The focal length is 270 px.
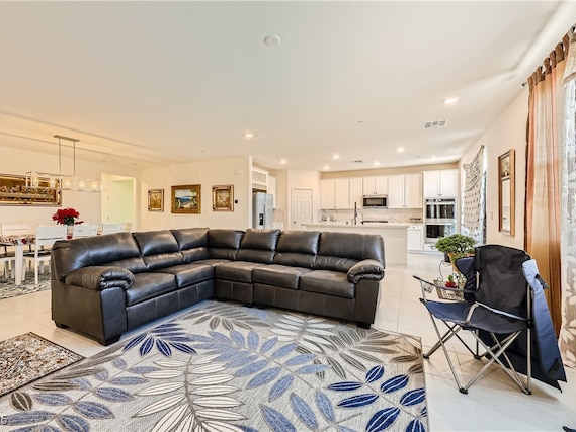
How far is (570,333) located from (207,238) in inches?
168

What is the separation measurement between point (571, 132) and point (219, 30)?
2.79m

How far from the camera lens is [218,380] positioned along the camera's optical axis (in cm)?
196

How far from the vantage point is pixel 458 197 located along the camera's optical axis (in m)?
7.67

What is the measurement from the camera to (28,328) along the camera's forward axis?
2.71 metres

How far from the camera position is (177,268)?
137 inches

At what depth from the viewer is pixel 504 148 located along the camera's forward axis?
12.8 feet

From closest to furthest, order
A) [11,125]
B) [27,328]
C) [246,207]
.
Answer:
[27,328] < [11,125] < [246,207]

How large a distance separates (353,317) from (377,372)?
0.83 metres

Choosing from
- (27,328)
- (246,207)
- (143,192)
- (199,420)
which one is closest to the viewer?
(199,420)

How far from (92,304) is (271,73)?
282 centimetres

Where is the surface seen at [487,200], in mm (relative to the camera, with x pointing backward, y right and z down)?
(-4700, 3299, -252)

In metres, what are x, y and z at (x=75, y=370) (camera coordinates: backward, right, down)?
(-2.03, -1.66, 1.21)

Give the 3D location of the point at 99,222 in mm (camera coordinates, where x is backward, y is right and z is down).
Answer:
(-7399, -5347, 173)

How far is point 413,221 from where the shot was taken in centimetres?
863

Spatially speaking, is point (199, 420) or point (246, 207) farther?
point (246, 207)

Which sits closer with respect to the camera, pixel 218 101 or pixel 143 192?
pixel 218 101

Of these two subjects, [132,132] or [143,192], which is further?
[143,192]

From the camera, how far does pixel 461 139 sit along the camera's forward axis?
215 inches

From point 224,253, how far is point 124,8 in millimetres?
3255

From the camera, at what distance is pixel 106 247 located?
3.10 metres

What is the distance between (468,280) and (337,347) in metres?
1.31

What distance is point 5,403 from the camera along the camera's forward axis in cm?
167
